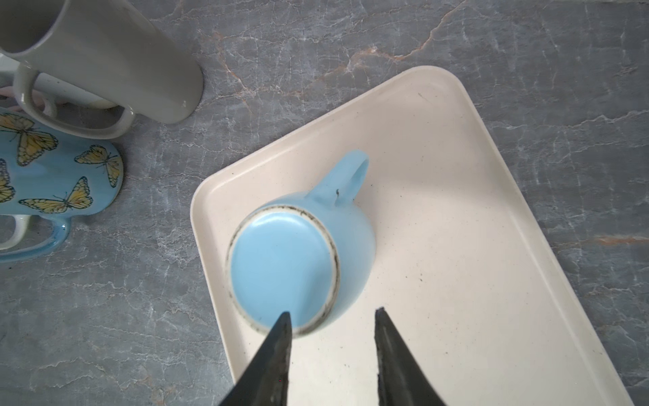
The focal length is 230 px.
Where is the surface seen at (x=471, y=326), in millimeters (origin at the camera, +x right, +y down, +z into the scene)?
(108, 92, 173)

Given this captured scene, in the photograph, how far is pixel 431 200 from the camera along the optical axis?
19.0 cm

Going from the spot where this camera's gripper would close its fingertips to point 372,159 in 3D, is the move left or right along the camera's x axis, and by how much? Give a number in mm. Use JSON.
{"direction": "right", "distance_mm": 38}

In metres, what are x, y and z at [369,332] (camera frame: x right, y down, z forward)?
(0.034, 0.105, 0.189)

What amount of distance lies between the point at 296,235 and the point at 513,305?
17.6 cm

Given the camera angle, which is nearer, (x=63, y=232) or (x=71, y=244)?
(x=63, y=232)

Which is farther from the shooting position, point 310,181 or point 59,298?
point 59,298

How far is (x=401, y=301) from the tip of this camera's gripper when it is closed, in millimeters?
112

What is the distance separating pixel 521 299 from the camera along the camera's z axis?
0.552 ft

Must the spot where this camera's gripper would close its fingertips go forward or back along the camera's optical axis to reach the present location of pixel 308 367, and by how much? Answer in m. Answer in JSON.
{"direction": "forward", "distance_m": 0.102}

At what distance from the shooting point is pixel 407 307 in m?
0.185

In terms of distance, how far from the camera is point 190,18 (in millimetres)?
276

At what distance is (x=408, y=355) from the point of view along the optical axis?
72 millimetres

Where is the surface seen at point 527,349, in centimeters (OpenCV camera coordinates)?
(14.3, 10.2, 16.4)

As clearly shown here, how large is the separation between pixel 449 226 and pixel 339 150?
111mm

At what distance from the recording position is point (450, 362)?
17.4 cm

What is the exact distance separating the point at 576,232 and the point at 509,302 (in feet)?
0.223

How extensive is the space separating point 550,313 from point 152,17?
499 millimetres

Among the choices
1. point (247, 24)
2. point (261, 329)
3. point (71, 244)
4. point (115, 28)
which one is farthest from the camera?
point (71, 244)

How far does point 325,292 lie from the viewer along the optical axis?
9.4cm

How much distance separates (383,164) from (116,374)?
1.134ft

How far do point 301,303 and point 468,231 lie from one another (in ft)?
0.493

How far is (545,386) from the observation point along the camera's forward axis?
0.524 ft

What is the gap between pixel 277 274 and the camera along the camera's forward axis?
3.89 inches

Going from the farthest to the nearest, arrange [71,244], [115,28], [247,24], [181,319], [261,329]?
[71,244]
[247,24]
[181,319]
[115,28]
[261,329]

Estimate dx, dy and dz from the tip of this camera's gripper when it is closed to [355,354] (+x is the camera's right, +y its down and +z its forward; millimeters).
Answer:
(21, 71, 95)

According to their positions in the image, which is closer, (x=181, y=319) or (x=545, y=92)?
(x=545, y=92)
